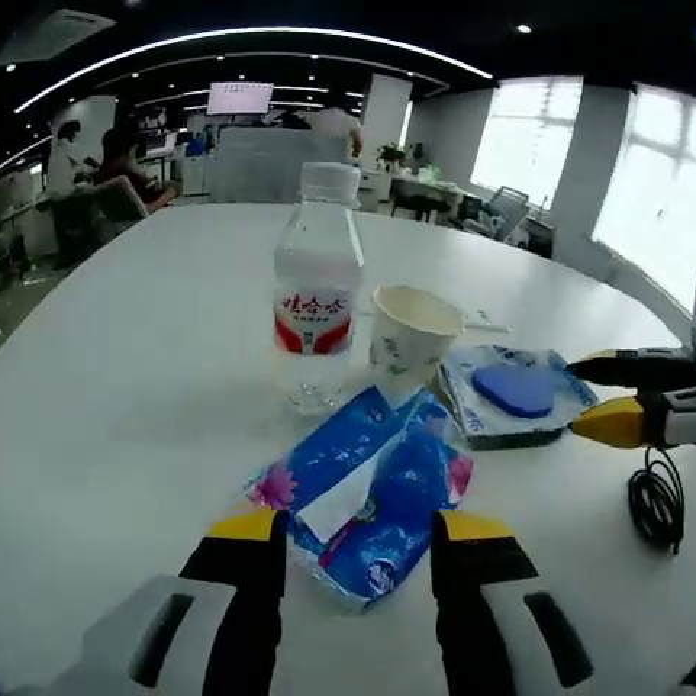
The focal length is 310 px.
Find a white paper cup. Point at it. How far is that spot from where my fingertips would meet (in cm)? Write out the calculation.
Where the fingertips would meet: at (370, 485), depth ~ 12.4 cm
White paper cup: at (408, 332), depth ~ 22.3 cm
Forward = object depth - fingertip depth = 22.3 - 12.4 = 9.9 cm
Right of the fingertips ~ 2.6 cm
Down from the fingertips ~ -7.6 cm
Distance = sqrt(forward**2 + right**2 + down**2) = sqrt(9.9**2 + 2.6**2 + (-7.6)**2) = 12.7 cm
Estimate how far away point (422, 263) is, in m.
0.500
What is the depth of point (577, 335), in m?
0.419
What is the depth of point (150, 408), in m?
0.211
